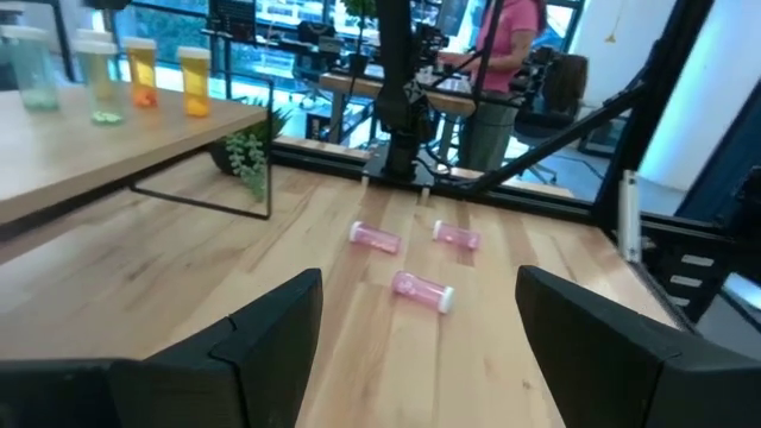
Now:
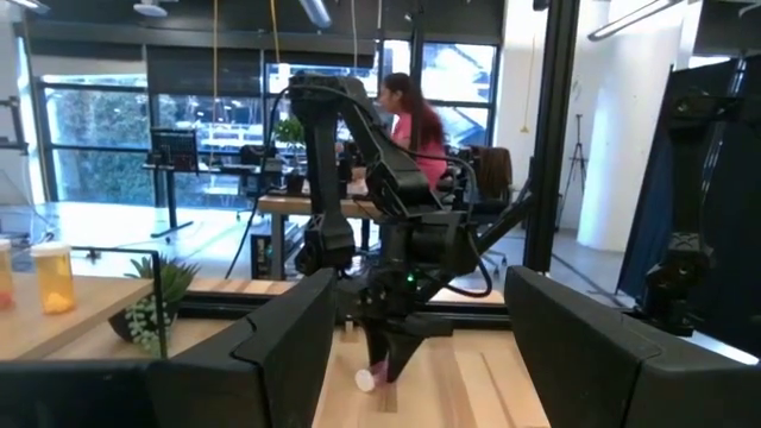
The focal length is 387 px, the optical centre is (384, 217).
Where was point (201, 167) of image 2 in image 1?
[259, 39]
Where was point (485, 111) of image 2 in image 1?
[570, 11]
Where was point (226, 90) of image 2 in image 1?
out of view
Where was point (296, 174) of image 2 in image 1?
[358, 55]
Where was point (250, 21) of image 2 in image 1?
out of view
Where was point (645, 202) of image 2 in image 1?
[730, 139]
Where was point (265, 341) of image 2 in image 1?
on the gripper
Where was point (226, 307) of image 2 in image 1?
[309, 159]
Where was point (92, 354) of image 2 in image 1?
[197, 179]
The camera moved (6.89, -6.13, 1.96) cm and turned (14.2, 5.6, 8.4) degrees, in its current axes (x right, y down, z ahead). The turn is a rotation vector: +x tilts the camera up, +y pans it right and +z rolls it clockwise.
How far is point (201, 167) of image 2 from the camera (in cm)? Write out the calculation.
Match in image 1: (259, 39)
Lens distortion: small
Corrected for the turn = (259, 39) rotated by (-14.2, -5.6, -8.4) degrees = (209, 162)
Shift in x = 209 − 201 = 8 px, too small to triangulate
Depth ≈ 413.4 cm
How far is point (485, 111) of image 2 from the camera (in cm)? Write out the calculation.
Match in image 1: (570, 11)
Lens distortion: small
Corrected for the turn = (570, 11) rotated by (-14.2, -5.6, -8.4) degrees = (489, 108)
Shift in x = 489 − 485 = 4 px, too small to triangulate
Depth ≈ 434.9 cm
